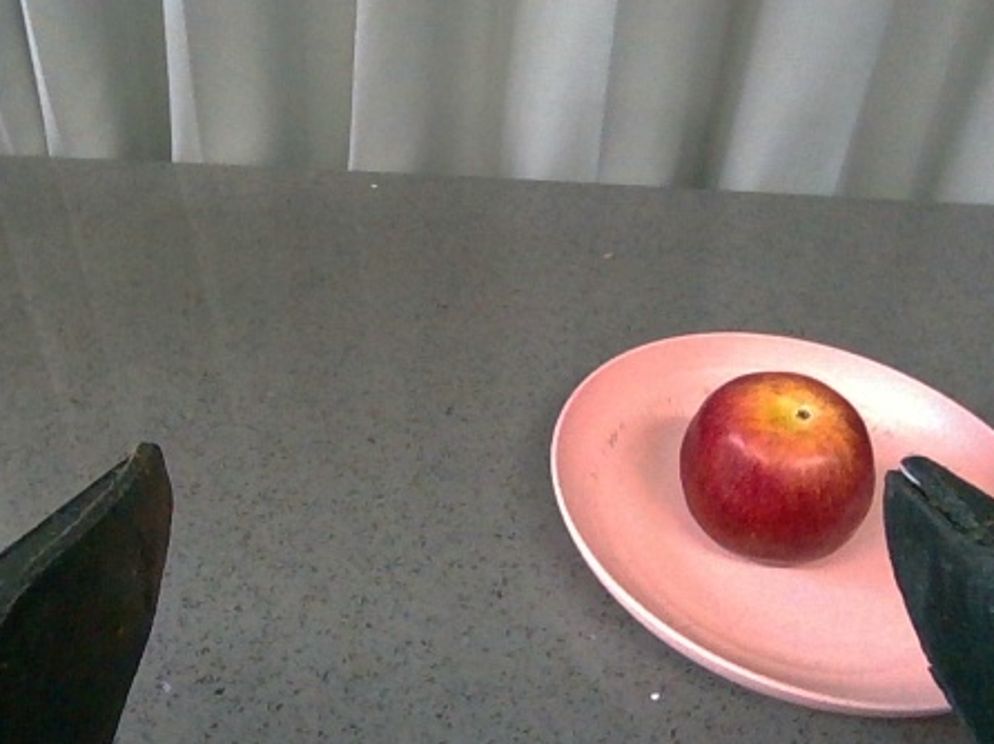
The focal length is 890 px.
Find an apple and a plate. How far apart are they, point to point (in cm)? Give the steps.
Apple: pixel (778, 455), depth ≈ 35.8 cm
Plate: pixel (743, 629), depth ≈ 35.8 cm
Offset across the image ≈ 7.2 cm
Depth offset = 35.8 - 35.8 = 0.0 cm
Straight-line distance = √(offset across the image² + depth offset²) = √(7.2² + 0.0²) = 7.2 cm
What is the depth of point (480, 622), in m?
0.363
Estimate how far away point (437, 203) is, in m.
0.709
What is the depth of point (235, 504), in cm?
42.0
